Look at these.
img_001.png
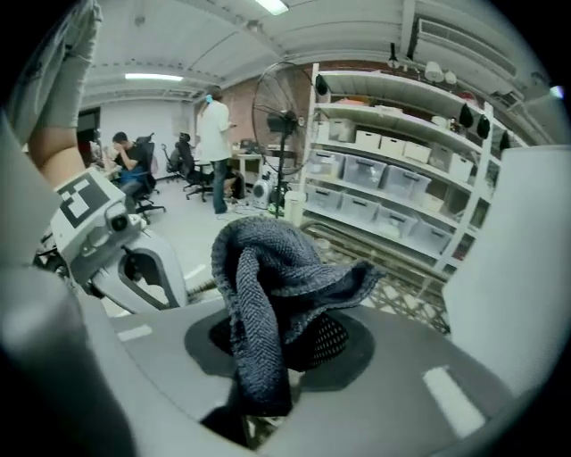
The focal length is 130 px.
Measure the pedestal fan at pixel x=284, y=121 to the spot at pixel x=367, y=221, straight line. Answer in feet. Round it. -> 4 ft
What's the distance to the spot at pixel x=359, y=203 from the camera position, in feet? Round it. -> 5 ft
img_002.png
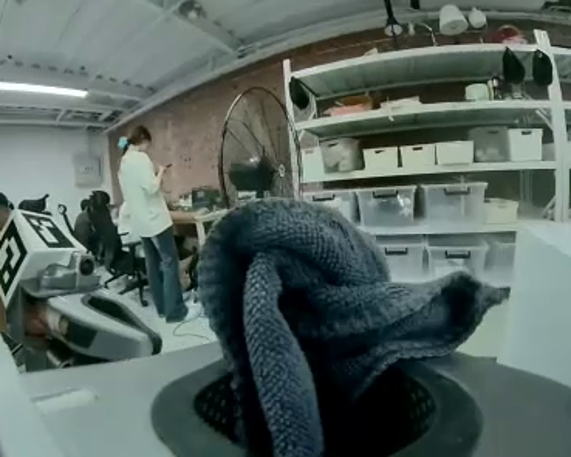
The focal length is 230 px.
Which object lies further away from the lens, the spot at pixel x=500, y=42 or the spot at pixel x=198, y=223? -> the spot at pixel x=198, y=223
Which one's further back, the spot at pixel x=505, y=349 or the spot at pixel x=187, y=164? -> the spot at pixel x=187, y=164
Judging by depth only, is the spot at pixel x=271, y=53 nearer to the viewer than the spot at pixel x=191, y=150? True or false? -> true
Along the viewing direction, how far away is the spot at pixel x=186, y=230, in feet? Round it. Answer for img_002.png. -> 10 ft
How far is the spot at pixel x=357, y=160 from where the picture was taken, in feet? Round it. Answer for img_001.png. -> 4 ft
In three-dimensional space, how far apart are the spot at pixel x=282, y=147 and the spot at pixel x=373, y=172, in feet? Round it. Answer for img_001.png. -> 3 ft
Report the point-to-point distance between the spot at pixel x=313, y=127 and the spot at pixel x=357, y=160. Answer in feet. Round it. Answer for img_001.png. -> 2 ft
